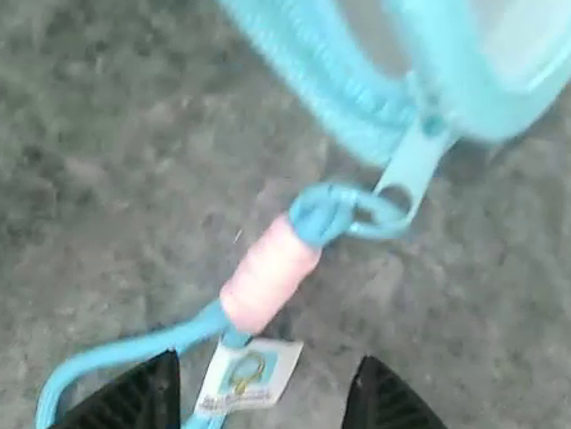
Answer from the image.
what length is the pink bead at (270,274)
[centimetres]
3.1cm
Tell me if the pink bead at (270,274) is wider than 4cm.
No
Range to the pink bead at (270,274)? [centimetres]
16.3cm
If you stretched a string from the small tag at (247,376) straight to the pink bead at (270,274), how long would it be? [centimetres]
3.9cm
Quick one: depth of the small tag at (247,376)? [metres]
0.184m
